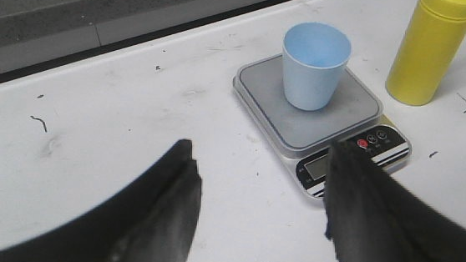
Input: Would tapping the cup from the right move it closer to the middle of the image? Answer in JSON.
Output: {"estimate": "yes"}
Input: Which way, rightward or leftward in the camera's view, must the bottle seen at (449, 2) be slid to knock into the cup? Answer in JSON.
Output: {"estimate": "leftward"}
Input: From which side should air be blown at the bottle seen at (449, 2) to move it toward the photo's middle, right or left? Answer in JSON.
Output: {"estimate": "right"}
